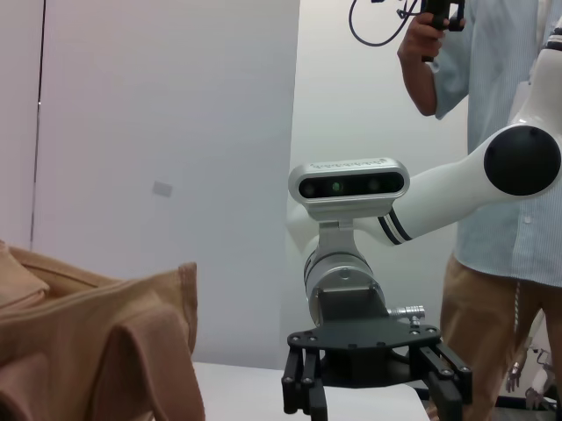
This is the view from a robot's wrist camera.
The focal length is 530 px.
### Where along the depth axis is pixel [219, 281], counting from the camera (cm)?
88.9 centimeters

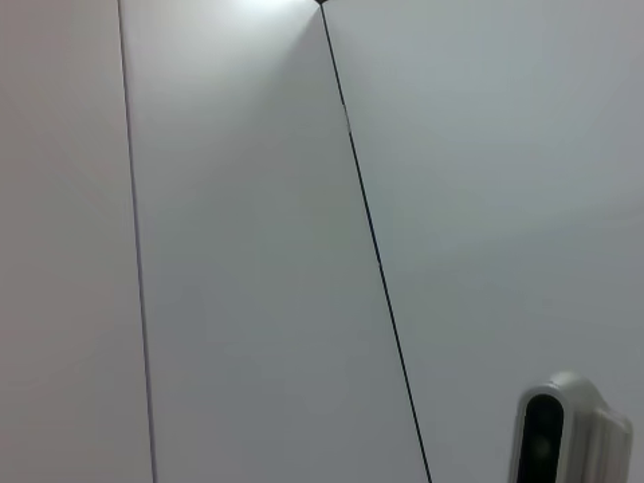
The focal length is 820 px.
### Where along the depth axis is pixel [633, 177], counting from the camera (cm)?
90.3 centimeters

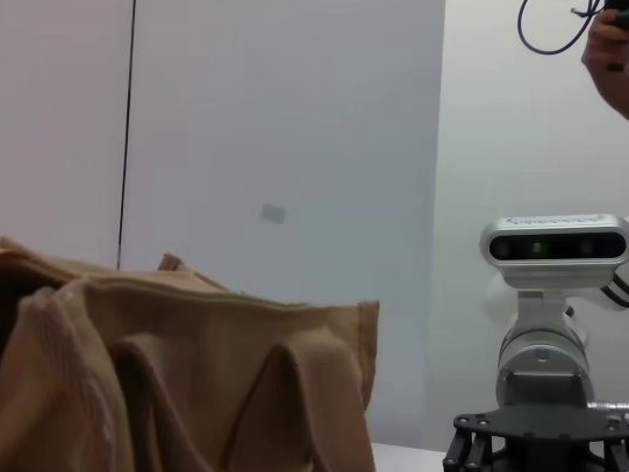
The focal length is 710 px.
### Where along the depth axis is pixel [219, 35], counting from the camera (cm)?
95.8 centimeters

